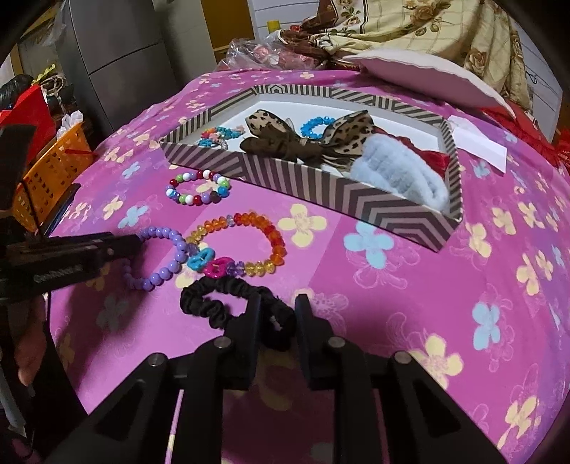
**Question:** Is the point at <353, 185> nearer to the camera than the point at <230, 368>, or the other way round?
**Answer:** The point at <230, 368>.

**Question:** If you stretched a string from the point at <353, 185> straight to the point at <320, 222>, how long would it be (cm)?
**Answer:** ~4.1 centimeters.

**Question:** How much farther from the camera is the point at <138, 192> than the point at <117, 353> (cm)?
**Answer:** ~11.8 centimeters.

**Question:** How far off is the point at <384, 295> from whoever took this picture (cm)?
**Answer:** ~12.5 centimeters.

**Question:** In this picture, how far from the camera is the point at <320, 222> (cm)?
**Answer:** ~16.7 centimeters.

**Question:** What depth does the camera see the point at <271, 140> at (cm)?
**Answer:** ~16.8 centimeters.

